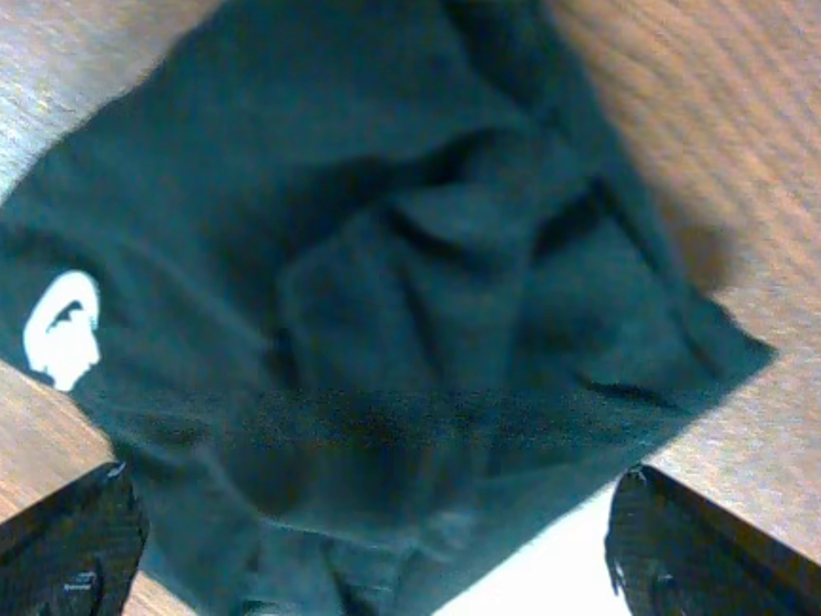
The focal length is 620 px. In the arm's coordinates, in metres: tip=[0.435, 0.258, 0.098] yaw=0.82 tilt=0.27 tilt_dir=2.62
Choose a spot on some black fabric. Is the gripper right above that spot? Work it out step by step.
Black fabric: pixel (410, 334)
Spot straight below the gripper: (388, 384)
Error right in the picture ~ 0.005 m
Error up in the picture ~ 0.013 m
Picture right, in the arm's axes = (cos(yaw), sin(yaw)) = (cos(0.82), sin(0.82)) = (0.682, 0.731)
Picture up, in the arm's axes = (-sin(yaw), cos(yaw)) = (-0.731, 0.682)
Move = error right * picture right + error up * picture up = 0.005 * (0.682, 0.731) + 0.013 * (-0.731, 0.682) = (-0.006, 0.013) m
Target = tip + move = (0.435, 0.258) + (-0.006, 0.013) = (0.429, 0.271) m
Distance to move = sqrt((-0.006)**2 + 0.013**2) = 0.014 m
Lined up (within 0.02 m)? 0.014 < 0.02, so yes
